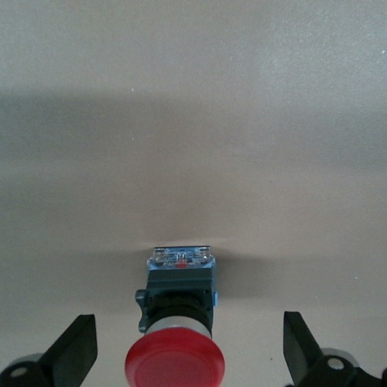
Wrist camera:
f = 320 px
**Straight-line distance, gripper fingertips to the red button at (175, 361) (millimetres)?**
46 mm.

